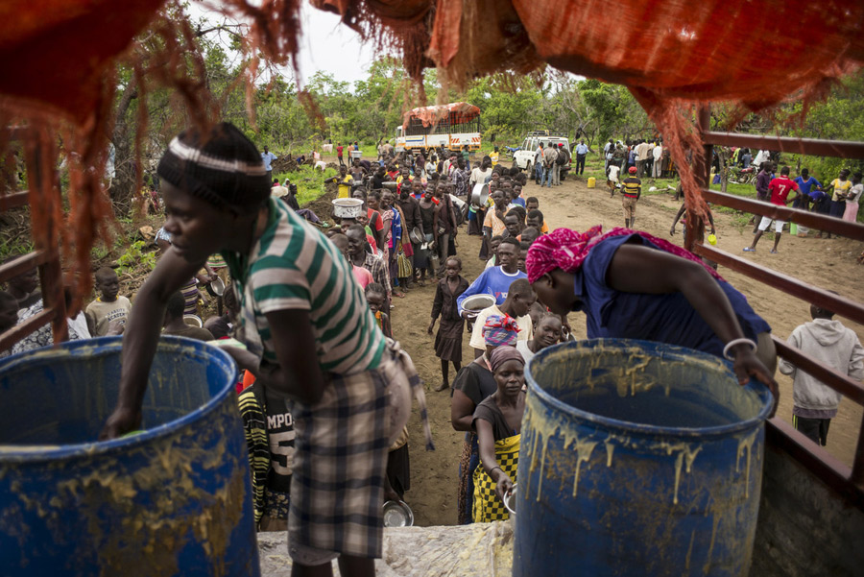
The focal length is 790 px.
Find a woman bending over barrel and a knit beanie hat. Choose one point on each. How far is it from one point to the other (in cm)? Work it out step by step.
Woman bending over barrel: at (651, 297), depth ≈ 227.4 cm
Knit beanie hat: at (217, 168), depth ≈ 162.1 cm
Difference in the image plane ≈ 110.2 cm
Depth difference = 227.4 − 162.1 = 65.3 cm
Straight-line distance = √(difference in the image plane² + depth difference²) = √(110.2² + 65.3²) = 128.1 cm
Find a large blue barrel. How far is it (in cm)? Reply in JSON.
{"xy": [637, 462], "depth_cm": 177.5}
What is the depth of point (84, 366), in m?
2.004
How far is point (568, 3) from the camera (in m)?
1.535
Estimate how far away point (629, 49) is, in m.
1.551
